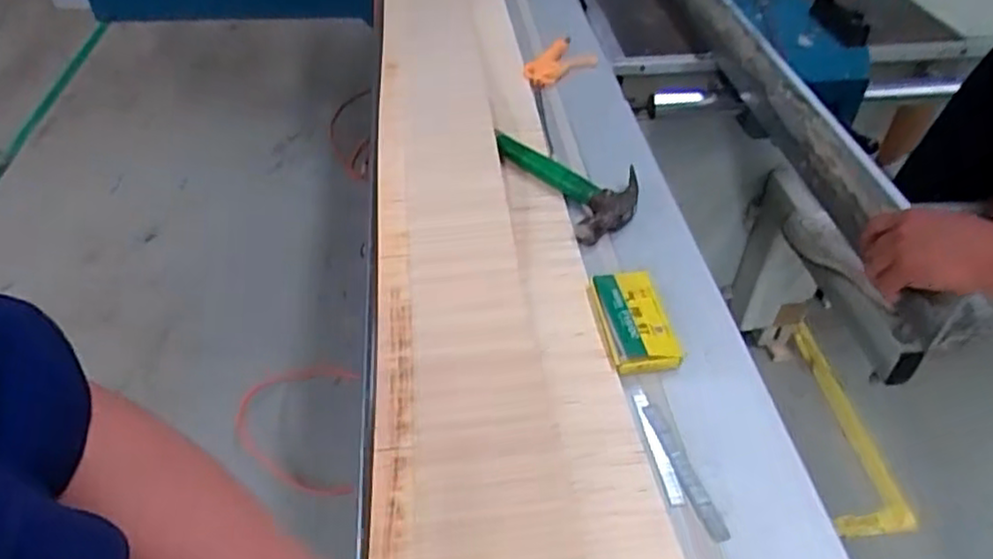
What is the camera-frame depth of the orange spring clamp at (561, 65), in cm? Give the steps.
Opposite edges: (530, 83), (595, 55)
Real size across the view ≈ 11.4 cm
Size in the image = √((595 − 530)² + (83 − 55)²) = 71 px
Focal length ≈ 690 px
Distance = focal length × real size / size in the image = 690 × 11.4 / 71 = 110.8 cm
